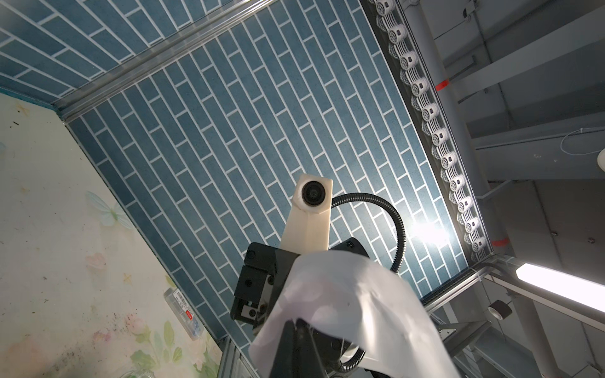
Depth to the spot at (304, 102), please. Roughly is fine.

63 centimetres

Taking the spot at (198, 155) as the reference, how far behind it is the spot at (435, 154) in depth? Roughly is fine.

10 centimetres

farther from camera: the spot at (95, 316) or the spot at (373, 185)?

the spot at (373, 185)

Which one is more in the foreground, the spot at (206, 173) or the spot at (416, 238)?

the spot at (206, 173)

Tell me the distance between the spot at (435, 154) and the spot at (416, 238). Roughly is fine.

27 centimetres

